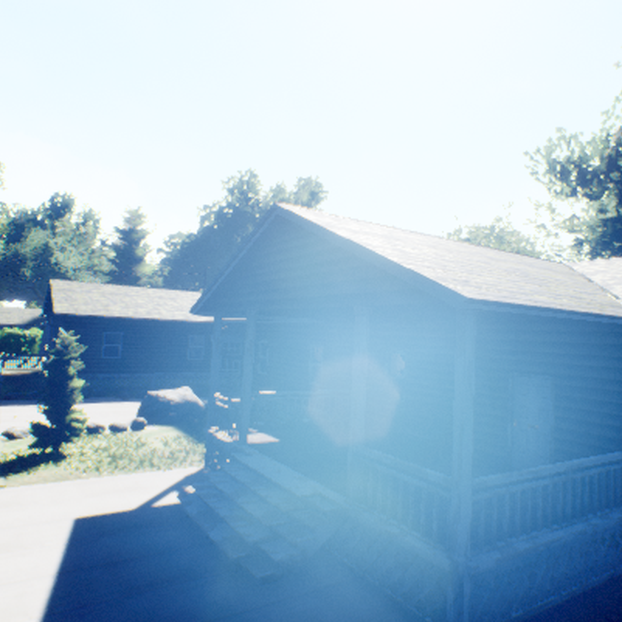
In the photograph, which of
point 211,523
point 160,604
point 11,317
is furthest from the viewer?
point 11,317

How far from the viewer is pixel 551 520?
819 cm

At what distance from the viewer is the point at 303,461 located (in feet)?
38.9

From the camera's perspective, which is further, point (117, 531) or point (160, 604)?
point (117, 531)

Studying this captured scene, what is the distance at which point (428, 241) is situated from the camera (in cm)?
1144

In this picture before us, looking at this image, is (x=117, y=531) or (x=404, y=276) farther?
(x=117, y=531)

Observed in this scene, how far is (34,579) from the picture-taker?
844 centimetres

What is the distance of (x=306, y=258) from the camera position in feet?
35.0

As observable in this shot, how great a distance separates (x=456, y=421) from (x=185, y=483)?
357 inches

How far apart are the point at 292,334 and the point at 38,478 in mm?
10690

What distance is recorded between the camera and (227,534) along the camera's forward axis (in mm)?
9412

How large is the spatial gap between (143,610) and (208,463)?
7658 mm

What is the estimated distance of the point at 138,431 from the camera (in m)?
19.8

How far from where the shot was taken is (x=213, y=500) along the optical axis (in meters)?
10.7

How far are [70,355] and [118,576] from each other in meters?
9.28

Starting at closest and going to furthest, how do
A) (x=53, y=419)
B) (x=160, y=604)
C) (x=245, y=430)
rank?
(x=160, y=604)
(x=245, y=430)
(x=53, y=419)

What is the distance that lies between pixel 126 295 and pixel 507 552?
32021mm

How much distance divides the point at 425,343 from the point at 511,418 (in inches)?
139

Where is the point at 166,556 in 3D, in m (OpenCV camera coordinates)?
(-2.43, 4.25, 9.23)

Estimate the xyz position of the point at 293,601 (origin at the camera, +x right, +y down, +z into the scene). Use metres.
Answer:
(-0.19, 4.31, 7.69)

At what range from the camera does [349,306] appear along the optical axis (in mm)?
9073

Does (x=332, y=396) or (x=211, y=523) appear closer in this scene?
(x=211, y=523)

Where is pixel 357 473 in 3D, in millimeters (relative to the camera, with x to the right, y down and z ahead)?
(861, 2801, 8677)
